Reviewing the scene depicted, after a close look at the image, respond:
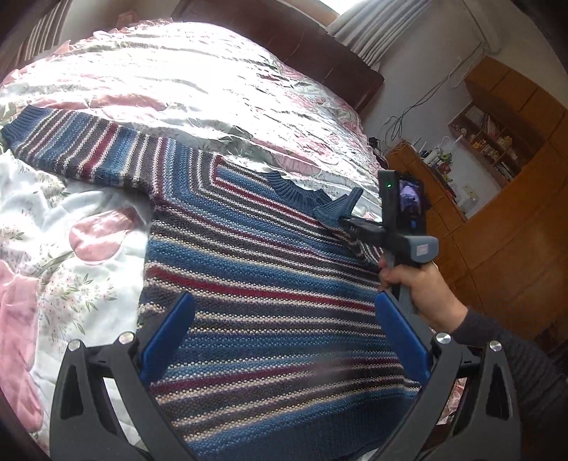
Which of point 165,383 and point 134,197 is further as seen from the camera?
point 134,197

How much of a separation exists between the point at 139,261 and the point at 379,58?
6.776 feet

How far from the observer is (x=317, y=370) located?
0.779ft

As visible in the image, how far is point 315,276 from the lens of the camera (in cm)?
35.4

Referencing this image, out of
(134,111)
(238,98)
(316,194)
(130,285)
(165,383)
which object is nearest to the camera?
(165,383)

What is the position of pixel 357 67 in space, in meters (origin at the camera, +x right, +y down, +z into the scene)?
(0.595, -1.367, 1.332)

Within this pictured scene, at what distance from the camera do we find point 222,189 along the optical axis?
0.359 m

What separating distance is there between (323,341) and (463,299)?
161.9 cm

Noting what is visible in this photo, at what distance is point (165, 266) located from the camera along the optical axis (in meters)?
0.211

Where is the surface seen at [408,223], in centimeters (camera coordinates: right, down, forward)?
(15.8, -1.2, 24.7)

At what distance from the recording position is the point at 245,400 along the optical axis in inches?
6.76

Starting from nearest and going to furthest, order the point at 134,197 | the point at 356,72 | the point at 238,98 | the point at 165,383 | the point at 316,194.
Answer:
the point at 165,383 < the point at 134,197 < the point at 316,194 < the point at 238,98 < the point at 356,72

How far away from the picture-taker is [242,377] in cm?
19.0

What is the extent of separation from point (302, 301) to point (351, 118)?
1.460m

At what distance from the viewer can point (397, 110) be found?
175.7 centimetres

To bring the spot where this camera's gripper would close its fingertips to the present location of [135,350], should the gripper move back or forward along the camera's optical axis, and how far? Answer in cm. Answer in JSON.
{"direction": "back", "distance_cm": 6.9}

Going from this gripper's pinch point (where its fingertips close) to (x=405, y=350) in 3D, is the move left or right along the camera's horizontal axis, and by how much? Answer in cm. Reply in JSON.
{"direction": "right", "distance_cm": 5.5}

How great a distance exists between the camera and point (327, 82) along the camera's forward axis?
4.684ft

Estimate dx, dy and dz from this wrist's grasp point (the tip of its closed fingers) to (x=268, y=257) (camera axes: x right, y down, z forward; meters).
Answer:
(-0.025, 0.001, 0.194)

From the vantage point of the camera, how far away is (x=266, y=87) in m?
0.855

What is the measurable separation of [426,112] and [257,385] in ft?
8.768

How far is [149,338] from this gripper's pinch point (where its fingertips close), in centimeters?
8.3

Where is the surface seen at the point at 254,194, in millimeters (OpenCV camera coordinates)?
(-59, -74, 404)

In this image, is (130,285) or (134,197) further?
(134,197)

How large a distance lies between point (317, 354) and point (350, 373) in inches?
2.54

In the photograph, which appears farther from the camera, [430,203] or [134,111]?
[430,203]

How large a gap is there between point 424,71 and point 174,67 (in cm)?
220.5
